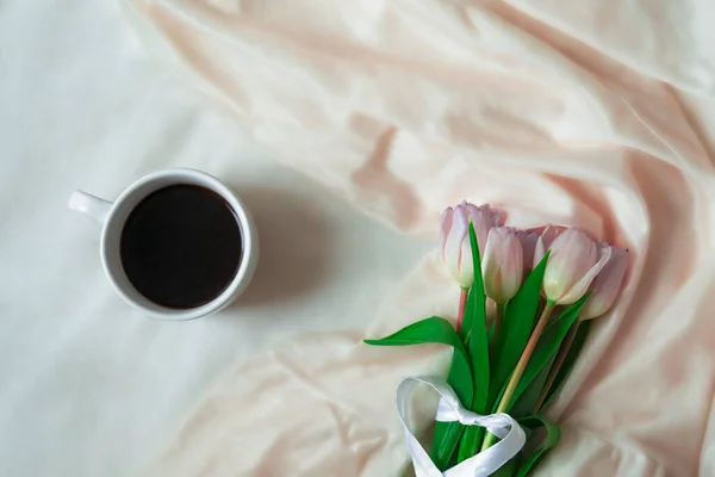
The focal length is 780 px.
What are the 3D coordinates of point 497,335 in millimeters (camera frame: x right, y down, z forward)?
(109, 76, 608)

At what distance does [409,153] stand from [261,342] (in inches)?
8.4

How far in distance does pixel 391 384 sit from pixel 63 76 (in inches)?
16.0

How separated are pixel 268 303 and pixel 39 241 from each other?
216 mm

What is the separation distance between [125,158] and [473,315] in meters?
0.34

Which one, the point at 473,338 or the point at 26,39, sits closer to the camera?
the point at 473,338

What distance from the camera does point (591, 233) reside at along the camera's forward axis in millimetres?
635

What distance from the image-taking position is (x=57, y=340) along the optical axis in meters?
0.70

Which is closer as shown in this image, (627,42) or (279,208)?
(627,42)

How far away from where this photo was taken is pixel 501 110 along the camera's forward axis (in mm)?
640

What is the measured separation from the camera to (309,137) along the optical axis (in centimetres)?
68

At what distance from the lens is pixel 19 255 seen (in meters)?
0.71

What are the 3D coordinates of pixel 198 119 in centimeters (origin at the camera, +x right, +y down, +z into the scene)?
(-14, -11, 70)

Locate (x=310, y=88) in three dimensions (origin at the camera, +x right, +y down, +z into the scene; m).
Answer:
(-0.04, -0.13, 0.66)

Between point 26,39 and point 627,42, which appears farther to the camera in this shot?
point 26,39

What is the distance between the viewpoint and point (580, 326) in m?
0.64

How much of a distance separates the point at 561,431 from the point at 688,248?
0.18 metres

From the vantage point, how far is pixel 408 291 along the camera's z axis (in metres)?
0.68

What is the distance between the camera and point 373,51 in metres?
0.66

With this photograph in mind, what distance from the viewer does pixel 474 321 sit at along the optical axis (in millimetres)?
591

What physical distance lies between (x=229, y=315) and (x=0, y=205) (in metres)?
0.23
